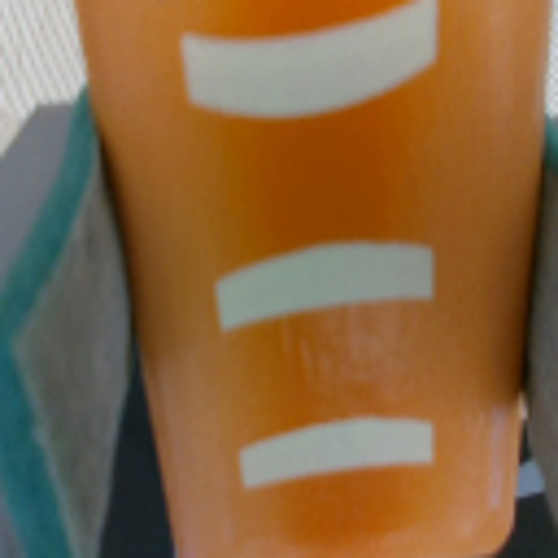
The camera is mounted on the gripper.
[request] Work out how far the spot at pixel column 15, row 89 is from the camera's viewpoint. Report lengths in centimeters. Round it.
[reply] Around 20 centimeters
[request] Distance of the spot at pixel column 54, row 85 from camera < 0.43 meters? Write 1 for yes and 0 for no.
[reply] 1
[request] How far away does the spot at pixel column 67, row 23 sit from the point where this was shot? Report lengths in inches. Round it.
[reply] Around 8 inches
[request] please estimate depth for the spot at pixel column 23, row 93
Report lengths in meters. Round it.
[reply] Around 0.20 meters
